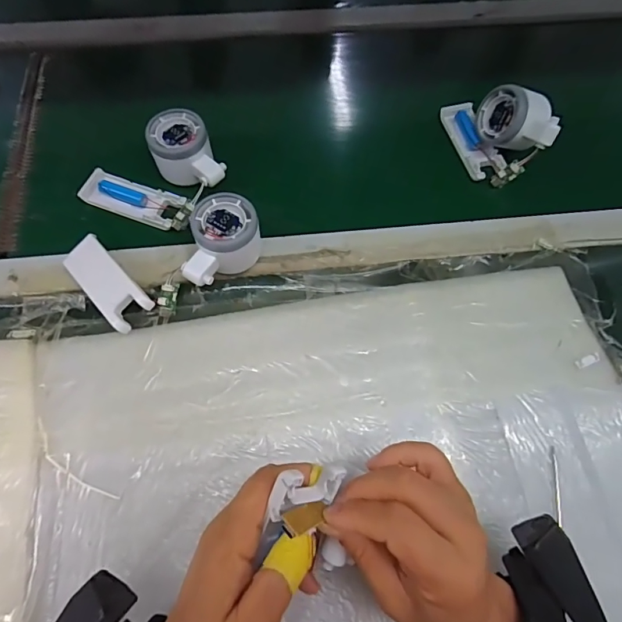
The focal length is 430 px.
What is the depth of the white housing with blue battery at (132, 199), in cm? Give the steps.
Edges: (82, 184), (188, 220)
Physical size ≈ 11.5 cm
Size in the image = √((188 - 82)² + (220 - 184)²) = 112 px
Distance = focal length × physical size / size in the image = 430 × 11.5 / 112 = 44.2 cm
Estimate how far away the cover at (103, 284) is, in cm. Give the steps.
Edges: (66, 256), (131, 329)
Physical size ≈ 9.0 cm
Size in the image = √((131 - 66)² + (329 - 256)²) = 98 px
Distance = focal length × physical size / size in the image = 430 × 9.0 / 98 = 39.5 cm
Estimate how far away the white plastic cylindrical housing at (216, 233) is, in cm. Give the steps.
Edges: (211, 194), (211, 284)
Physical size ≈ 8.3 cm
Size in the image = 284 - 194 = 90 px
Distance = focal length × physical size / size in the image = 430 × 8.3 / 90 = 39.7 cm
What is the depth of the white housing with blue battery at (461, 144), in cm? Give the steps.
Edges: (446, 106), (485, 178)
Physical size ≈ 9.3 cm
Size in the image = √((485 - 446)² + (178 - 106)²) = 82 px
Distance = focal length × physical size / size in the image = 430 × 9.3 / 82 = 48.8 cm
